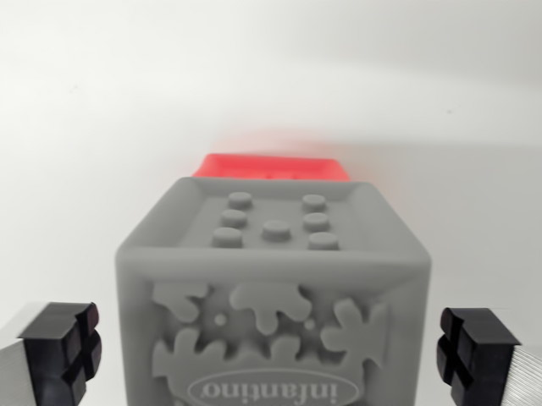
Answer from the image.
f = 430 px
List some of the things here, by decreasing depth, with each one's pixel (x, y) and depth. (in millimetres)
- red toy block: [213, 165], 164 mm
- gray rubber toy block: [232, 292], 77 mm

